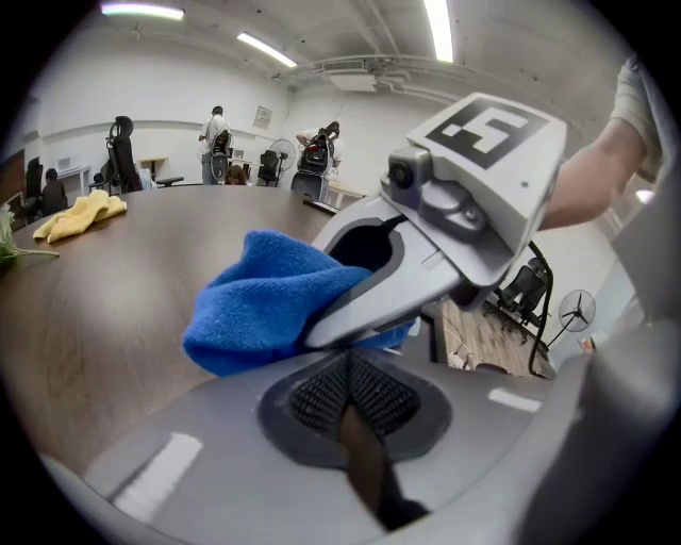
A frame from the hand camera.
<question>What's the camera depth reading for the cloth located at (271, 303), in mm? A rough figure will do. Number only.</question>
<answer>88</answer>
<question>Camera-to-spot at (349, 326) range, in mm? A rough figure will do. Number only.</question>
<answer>98</answer>
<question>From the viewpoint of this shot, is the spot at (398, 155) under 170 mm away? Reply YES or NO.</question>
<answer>YES</answer>
